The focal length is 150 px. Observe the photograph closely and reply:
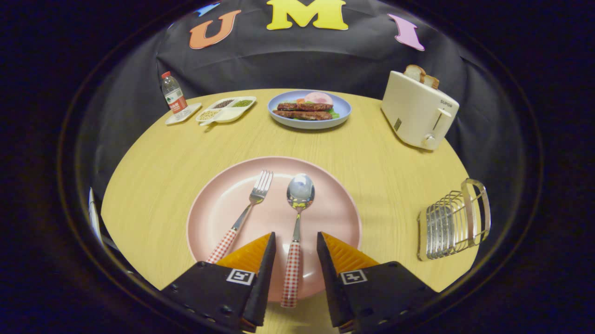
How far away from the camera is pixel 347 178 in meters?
0.22

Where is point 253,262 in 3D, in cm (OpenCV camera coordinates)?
(-3.5, 7.7, 8.5)

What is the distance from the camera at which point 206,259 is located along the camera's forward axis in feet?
0.37

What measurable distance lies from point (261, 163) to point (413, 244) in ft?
0.85

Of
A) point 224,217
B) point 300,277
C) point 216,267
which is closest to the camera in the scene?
point 216,267

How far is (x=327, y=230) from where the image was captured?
15.8cm

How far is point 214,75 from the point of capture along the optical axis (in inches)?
19.08

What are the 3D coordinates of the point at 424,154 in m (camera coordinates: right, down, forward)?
(0.297, -0.046, 0.270)

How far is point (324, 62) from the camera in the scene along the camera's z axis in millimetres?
440

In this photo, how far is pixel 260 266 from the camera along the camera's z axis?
81 mm

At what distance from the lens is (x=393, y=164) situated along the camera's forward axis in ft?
0.80

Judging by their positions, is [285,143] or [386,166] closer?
[386,166]

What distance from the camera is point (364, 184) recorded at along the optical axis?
0.695ft

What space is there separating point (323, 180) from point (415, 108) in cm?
25.5

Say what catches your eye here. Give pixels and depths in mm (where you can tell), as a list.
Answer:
- cream toaster (417, 111): 205 mm
- spoon (297, 218): 169 mm
- fork (246, 214): 165 mm
- pink plate (223, 203): 176 mm
- small water bottle (174, 95)
- wire cutlery holder (453, 222)

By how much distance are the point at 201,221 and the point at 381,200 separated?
0.25 m

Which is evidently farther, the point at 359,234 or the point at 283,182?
the point at 283,182

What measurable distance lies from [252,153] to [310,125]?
125mm
